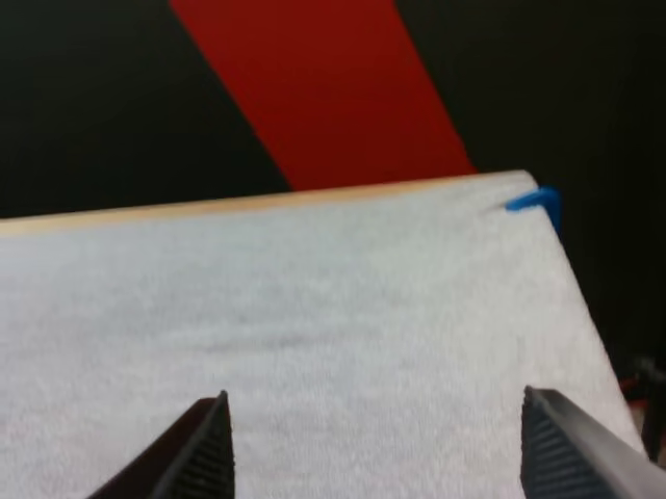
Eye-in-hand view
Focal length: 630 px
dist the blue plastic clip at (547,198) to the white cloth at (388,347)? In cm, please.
26.5 centimeters.

